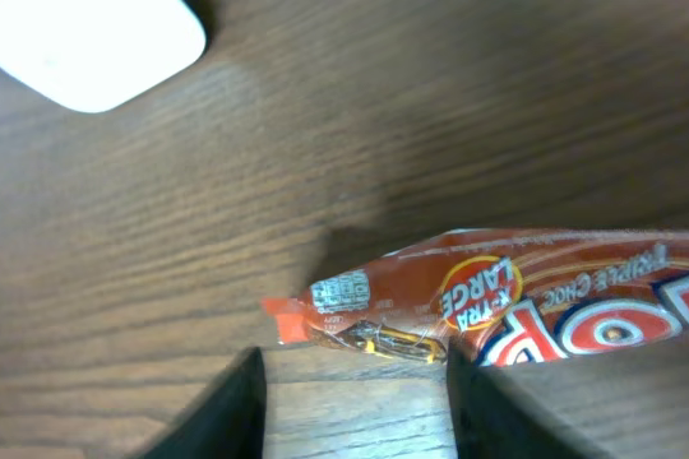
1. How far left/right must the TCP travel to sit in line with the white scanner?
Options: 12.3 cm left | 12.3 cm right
12.3 cm left
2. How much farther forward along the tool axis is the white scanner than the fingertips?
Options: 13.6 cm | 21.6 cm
13.6 cm
